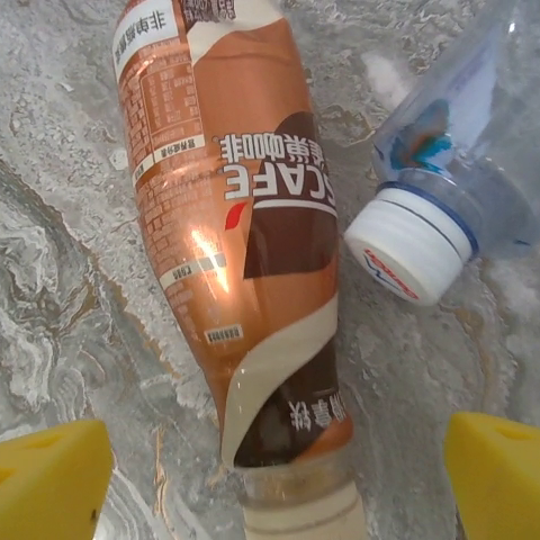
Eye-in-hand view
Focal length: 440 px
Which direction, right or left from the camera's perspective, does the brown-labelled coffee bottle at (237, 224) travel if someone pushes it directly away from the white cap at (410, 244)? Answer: Left.
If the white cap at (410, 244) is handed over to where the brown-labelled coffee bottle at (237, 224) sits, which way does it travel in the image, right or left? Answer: Left.
